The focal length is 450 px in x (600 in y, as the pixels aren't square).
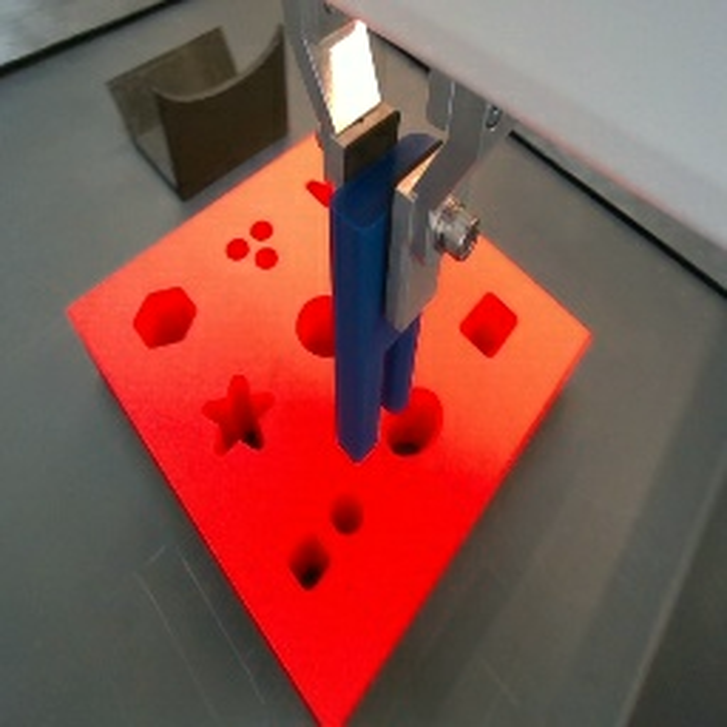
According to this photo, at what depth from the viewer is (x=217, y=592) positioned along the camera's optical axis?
0.804ft

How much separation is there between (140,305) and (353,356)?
17.5 cm

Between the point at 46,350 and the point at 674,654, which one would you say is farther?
the point at 46,350

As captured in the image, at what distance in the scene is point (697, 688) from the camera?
214 mm

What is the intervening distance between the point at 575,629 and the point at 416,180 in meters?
0.226

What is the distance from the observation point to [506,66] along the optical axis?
7.0 cm

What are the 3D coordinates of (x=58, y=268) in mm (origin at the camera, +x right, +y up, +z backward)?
(-228, 57, -338)

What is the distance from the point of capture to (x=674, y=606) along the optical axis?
0.257m

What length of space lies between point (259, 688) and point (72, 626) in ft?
0.338

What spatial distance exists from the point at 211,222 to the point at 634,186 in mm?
275

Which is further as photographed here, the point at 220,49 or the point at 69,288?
the point at 220,49

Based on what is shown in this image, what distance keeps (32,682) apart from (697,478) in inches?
15.86

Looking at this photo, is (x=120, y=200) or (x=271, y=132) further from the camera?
(x=271, y=132)

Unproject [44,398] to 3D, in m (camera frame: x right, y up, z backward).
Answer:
(-0.204, -0.016, -0.289)

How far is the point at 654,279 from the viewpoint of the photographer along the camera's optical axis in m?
0.375

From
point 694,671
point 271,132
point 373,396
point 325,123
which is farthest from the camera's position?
point 271,132

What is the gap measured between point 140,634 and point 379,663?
0.431 ft

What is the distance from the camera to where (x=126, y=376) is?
0.243 metres

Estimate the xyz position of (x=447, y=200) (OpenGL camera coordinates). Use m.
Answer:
(0.023, 0.032, -0.113)

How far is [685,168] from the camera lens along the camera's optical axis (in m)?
0.060

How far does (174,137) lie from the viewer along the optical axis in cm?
34.4

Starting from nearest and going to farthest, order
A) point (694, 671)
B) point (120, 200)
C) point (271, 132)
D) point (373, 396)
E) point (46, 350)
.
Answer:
point (373, 396) → point (694, 671) → point (46, 350) → point (120, 200) → point (271, 132)

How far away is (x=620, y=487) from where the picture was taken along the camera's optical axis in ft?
0.947
